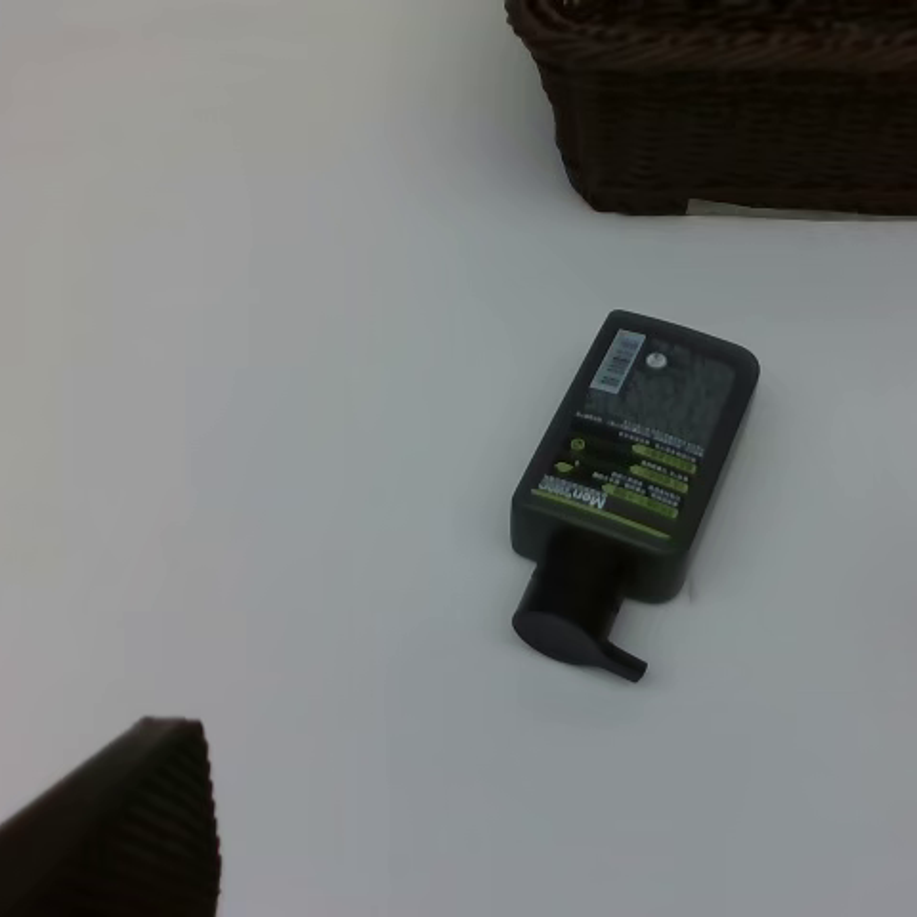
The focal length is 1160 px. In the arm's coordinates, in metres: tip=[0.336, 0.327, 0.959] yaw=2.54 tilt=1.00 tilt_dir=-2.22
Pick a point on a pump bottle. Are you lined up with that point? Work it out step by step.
Pump bottle: at (639, 459)
Spot straight below the gripper: below the picture
Gap right in the picture ~ 0.043 m
Gap up in the picture ~ 0.191 m
Picture right, in the arm's axes = (cos(yaw), sin(yaw)) = (cos(2.54), sin(2.54)) = (-0.824, 0.566)
Picture up, in the arm's axes = (-sin(yaw), cos(yaw)) = (-0.566, -0.824)
Move = gap right * picture right + gap up * picture up = 0.043 * (-0.824, 0.566) + 0.191 * (-0.566, -0.824) = (-0.144, -0.133) m
Target = tip + move = (0.336, 0.327) + (-0.144, -0.133) = (0.192, 0.194) m
Distance to move = sqrt((-0.144)**2 + (-0.133)**2) = 0.196 m
Lined up (within 0.02 m)? 0.196 >= 0.02, so no
